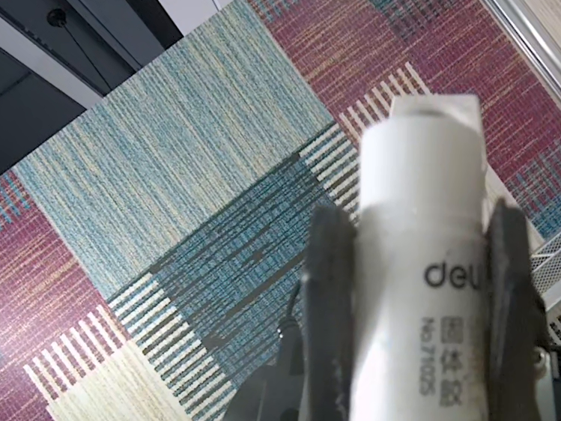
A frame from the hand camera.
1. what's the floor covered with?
it's covered with a patterned carpet in blue, dark red and cream patches with stripes.
2. I'm trying to figure out if the white tube at column 416, row 395 or the spot at column 190, row 306 is closer to the camera. Which?
the white tube at column 416, row 395
3. I want to know how far the white tube at column 416, row 395 is from the spot at column 144, row 125. [centimetres]
76.8cm
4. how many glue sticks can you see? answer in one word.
one
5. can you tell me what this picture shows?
a white deli glue stick is held between the dark fingers of a gripper, above a colorful patchwork-style carpet.
